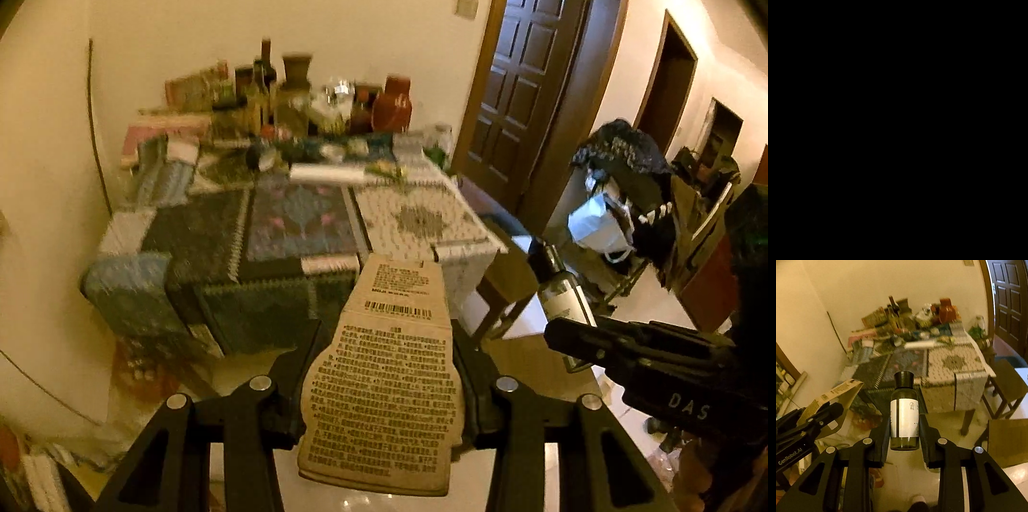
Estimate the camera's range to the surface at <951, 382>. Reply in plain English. The image puts the surface at <951, 382> at a depth of 16 in.
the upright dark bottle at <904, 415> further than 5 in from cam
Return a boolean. False
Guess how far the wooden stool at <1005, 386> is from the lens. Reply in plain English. In camera coordinates, the wooden stool at <1005, 386> has a depth of 21 in.
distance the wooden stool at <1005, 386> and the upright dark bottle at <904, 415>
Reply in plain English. The Euclidean distance from the wooden stool at <1005, 386> to the upright dark bottle at <904, 415> measures 30 in.
